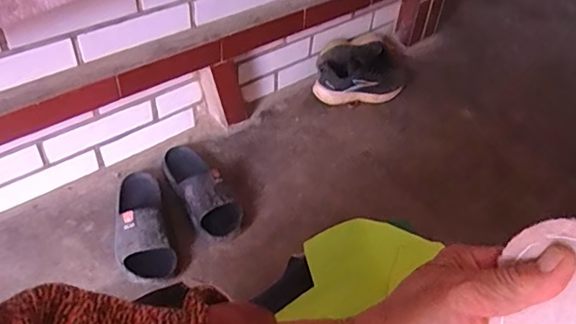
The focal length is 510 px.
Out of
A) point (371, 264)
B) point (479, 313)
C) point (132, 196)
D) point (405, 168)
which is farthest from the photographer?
point (405, 168)

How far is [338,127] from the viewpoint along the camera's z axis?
4.235ft

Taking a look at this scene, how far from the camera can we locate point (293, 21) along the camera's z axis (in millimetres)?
1165

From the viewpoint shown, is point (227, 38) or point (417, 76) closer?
point (227, 38)

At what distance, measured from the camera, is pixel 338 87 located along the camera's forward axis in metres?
1.319

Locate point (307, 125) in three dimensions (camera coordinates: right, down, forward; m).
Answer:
(0.048, -0.092, 1.288)

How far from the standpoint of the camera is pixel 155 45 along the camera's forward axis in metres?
1.022

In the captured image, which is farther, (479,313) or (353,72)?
(353,72)

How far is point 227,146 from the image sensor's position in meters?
1.203

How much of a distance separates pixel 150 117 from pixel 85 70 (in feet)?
0.715

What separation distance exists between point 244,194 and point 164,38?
0.360 m

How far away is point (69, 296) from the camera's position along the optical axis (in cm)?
27.3

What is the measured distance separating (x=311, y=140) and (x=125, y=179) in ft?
1.467

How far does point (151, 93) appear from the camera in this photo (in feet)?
3.588

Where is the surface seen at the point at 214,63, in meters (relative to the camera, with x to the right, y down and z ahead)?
(-0.156, -0.208, 1.080)

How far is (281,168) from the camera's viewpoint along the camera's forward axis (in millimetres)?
1179

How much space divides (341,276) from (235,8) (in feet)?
2.813

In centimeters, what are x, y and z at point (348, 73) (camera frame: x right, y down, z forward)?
(15.3, -22.6, 129.7)

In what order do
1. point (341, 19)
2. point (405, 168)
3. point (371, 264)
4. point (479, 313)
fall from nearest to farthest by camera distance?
point (479, 313) → point (371, 264) → point (405, 168) → point (341, 19)

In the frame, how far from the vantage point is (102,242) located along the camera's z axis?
0.982 meters

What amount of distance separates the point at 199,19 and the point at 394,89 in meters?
0.574

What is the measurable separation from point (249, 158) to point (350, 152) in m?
0.250
